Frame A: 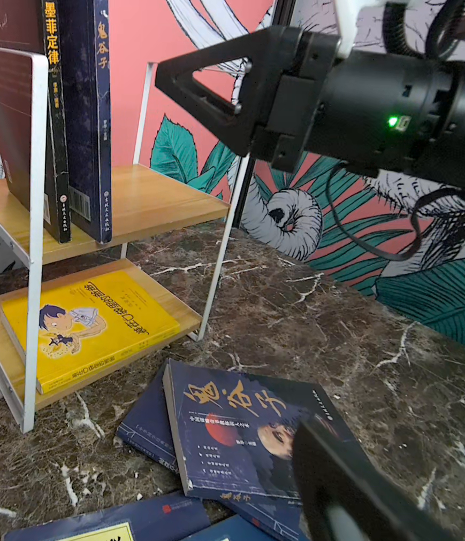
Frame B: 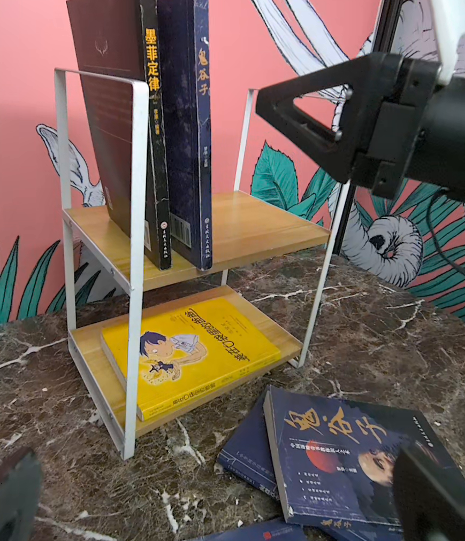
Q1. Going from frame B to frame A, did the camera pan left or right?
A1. Right.

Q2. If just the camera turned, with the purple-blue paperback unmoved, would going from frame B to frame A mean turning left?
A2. No.

